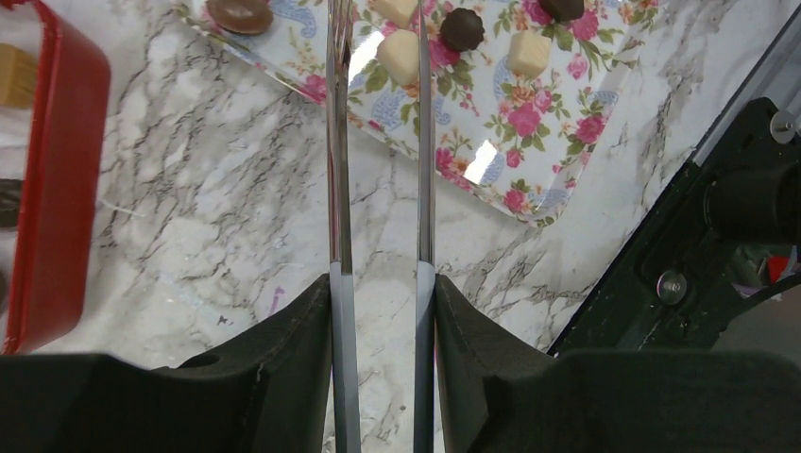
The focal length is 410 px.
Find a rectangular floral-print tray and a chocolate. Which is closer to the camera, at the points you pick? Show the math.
Rectangular floral-print tray: at (521, 125), depth ~ 30.6 cm
Chocolate: at (460, 30), depth ~ 26.8 cm
Comparison: 26.8 < 30.6
Closer to the camera: chocolate
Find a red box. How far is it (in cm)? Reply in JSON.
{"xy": [68, 127], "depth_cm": 21.0}
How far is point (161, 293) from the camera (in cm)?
25.7
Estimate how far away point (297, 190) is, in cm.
27.3
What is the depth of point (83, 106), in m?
0.22
